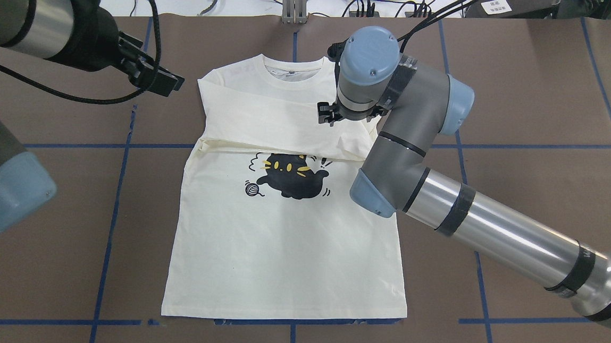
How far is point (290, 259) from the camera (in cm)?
79.7
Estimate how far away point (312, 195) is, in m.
0.853
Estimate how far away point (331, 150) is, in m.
0.882
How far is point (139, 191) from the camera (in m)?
0.856
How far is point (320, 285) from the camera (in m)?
0.781
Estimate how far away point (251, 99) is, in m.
0.937
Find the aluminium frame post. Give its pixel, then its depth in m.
(294, 11), 0.991 m
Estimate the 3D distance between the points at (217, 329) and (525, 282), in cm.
65.4
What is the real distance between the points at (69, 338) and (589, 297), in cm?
88.3
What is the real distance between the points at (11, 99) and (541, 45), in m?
1.399
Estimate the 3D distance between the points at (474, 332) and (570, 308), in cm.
21.4
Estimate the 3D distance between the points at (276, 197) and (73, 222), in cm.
45.4
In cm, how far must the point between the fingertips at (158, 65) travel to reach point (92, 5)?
17.5
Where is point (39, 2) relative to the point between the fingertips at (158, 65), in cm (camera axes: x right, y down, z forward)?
-2.6, 1.4, -21.0
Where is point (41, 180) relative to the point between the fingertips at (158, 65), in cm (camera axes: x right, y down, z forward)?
-4.2, 17.4, -18.4
